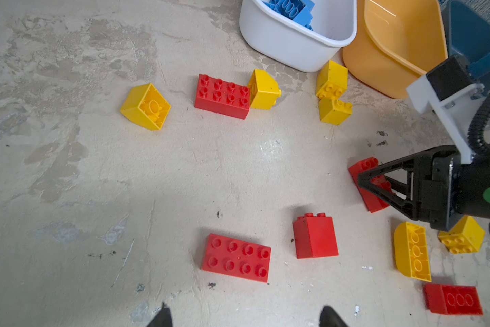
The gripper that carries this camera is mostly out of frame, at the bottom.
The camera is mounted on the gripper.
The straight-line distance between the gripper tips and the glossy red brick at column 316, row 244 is 15.7 cm.
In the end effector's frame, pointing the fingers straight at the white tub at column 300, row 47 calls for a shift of 7.6 cm right and 10.5 cm up.
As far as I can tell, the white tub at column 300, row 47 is 30.1 cm from the camera.
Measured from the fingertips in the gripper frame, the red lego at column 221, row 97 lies 2.5 cm left, 5.5 cm up and 21.7 cm forward.
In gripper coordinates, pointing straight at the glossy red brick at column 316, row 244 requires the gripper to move down.
